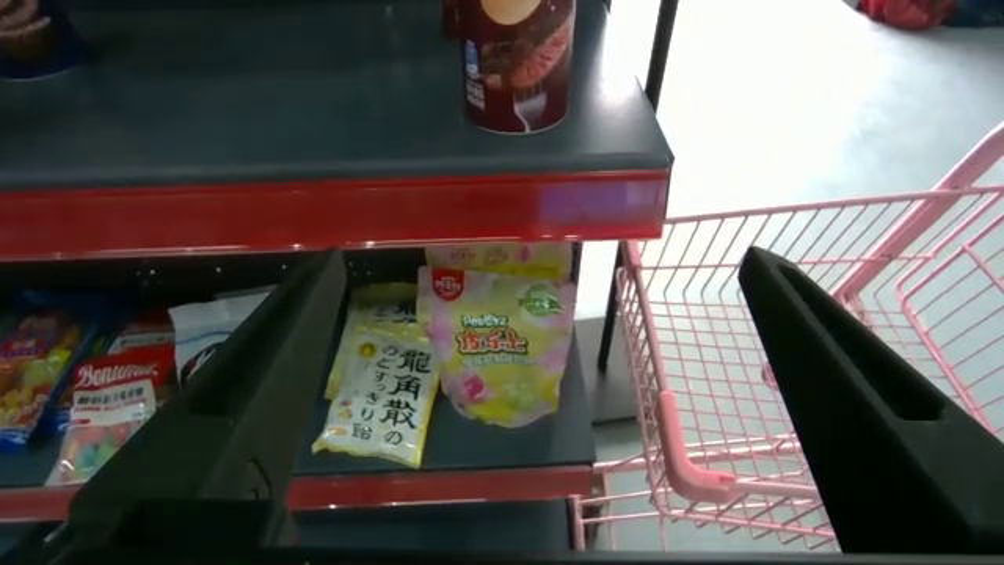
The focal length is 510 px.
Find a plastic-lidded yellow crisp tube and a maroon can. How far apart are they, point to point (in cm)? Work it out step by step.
Plastic-lidded yellow crisp tube: pixel (496, 316), depth ~ 54.3 cm
Maroon can: pixel (518, 32), depth ~ 26.5 cm
Difference across the image ~ 16.6 cm
Depth difference = 54.3 - 26.5 = 27.8 cm
Straight-line distance = sqrt(difference across the image**2 + depth difference**2) = sqrt(16.6**2 + 27.8**2) = 32.4 cm
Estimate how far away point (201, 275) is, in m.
0.756
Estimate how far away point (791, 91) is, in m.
2.401
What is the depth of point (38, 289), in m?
0.756
